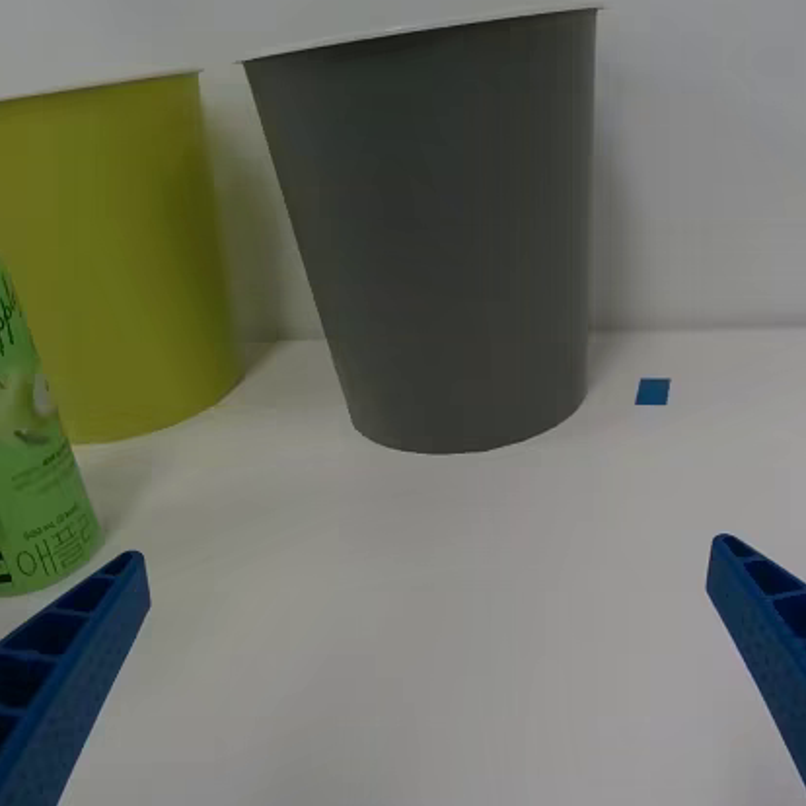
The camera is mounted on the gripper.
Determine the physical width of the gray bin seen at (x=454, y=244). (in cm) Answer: Around 16.4cm.
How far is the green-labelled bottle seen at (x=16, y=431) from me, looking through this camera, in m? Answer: Around 0.351m.
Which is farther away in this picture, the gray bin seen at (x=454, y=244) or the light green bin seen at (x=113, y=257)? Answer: The light green bin.
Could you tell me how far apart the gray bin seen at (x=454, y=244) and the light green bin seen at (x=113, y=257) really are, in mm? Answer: Around 232mm.
